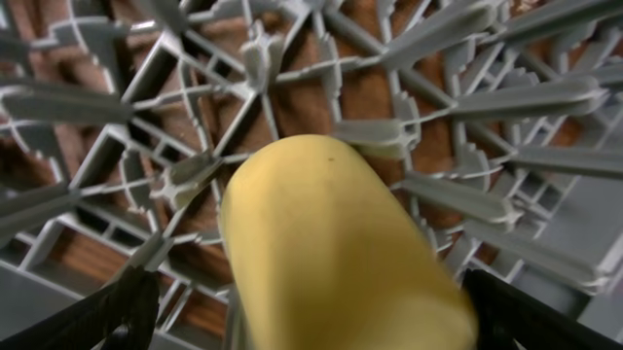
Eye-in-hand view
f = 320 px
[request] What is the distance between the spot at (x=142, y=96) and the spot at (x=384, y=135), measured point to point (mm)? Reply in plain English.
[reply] Close to 126 mm.
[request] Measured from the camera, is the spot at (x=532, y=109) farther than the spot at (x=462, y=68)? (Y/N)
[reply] N
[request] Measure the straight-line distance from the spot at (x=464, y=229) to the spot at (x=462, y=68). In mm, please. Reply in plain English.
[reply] About 97 mm apart.
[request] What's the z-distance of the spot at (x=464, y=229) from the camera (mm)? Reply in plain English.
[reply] It's 197 mm away.
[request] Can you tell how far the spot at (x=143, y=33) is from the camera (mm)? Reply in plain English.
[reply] That's 159 mm.
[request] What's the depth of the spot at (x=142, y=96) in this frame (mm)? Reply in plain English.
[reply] Estimated at 161 mm.
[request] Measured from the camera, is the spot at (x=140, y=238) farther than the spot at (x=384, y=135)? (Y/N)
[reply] Y
